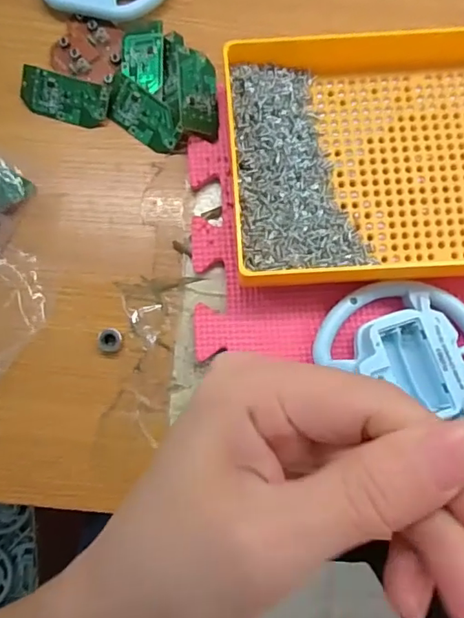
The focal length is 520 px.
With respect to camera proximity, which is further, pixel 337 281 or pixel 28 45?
pixel 28 45

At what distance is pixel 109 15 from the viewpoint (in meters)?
0.355

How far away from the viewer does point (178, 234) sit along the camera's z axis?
1.088ft

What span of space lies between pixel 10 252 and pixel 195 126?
0.143 metres

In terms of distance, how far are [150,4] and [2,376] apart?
0.892 feet

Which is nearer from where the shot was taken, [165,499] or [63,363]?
[165,499]

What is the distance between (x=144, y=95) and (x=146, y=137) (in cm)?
2.6

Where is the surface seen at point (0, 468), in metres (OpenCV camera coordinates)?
(-0.139, 0.095, 0.302)

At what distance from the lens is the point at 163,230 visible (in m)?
0.335

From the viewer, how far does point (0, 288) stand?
31.7cm

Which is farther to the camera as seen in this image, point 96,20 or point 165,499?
point 96,20

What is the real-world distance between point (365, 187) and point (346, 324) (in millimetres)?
85

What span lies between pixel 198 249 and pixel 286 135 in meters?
0.087

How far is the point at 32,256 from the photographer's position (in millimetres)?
326

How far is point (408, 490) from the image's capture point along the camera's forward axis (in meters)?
0.118

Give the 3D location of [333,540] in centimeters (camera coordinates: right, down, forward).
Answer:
(2.2, 5.2, 11.7)

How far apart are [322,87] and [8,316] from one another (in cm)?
24.7

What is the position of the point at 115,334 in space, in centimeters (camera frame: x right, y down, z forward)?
(-7.2, 1.5, 31.6)

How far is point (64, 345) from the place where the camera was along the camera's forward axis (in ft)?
1.034

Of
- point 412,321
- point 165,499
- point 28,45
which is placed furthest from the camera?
point 28,45

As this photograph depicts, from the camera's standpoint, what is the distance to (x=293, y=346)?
314 millimetres

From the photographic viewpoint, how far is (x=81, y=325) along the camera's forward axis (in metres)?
0.318

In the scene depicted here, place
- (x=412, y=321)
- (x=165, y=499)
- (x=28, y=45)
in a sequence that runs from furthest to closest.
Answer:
(x=28, y=45)
(x=412, y=321)
(x=165, y=499)
